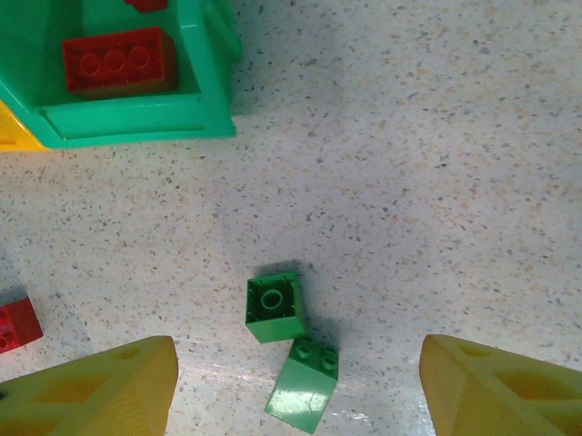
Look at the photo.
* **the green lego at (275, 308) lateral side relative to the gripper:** Left
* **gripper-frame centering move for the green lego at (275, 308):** Left: 1 cm, down: 7 cm
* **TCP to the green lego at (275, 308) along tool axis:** 10 cm
